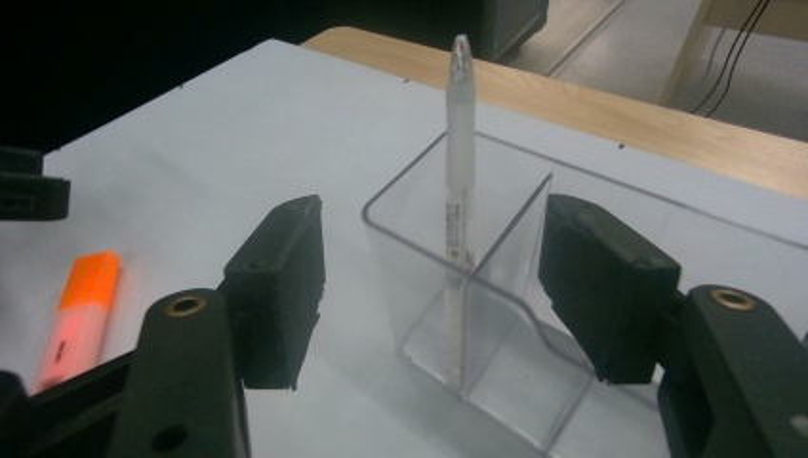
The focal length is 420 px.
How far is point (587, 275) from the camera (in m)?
0.085
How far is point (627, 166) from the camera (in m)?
0.290
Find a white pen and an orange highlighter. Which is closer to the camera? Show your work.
White pen: at (462, 100), depth: about 15.3 cm
Orange highlighter: at (84, 306), depth: about 22.8 cm
Compare the depths: 15.3 < 22.8
Closer: white pen
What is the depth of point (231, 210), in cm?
29.3
